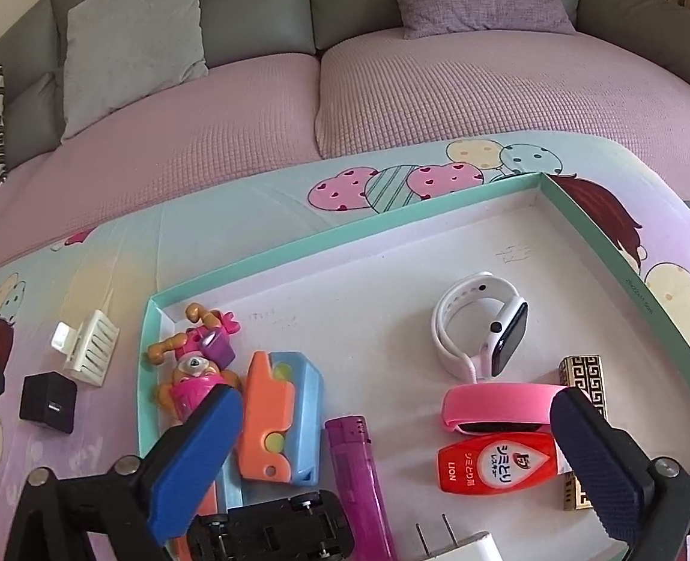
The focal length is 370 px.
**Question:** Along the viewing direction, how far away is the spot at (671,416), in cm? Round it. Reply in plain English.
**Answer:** Seen from the camera, the spot at (671,416) lies at a depth of 13 cm.

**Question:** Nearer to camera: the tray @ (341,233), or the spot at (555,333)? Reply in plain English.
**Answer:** In the depth comparison of the tray @ (341,233) and the spot at (555,333), the closer one is the spot at (555,333).

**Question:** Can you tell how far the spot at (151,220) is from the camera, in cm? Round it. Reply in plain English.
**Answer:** By my estimate, the spot at (151,220) is 34 cm from the camera.

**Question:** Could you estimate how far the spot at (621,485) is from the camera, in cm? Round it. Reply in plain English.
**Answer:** The range from the camera to the spot at (621,485) is 6 cm.

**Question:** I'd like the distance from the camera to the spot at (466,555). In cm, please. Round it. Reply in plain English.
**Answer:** The spot at (466,555) has a depth from the camera of 11 cm.

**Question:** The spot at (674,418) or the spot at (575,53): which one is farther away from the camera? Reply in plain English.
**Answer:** In terms of distance to the camera, between the spot at (674,418) and the spot at (575,53) the larger belongs to the spot at (575,53).

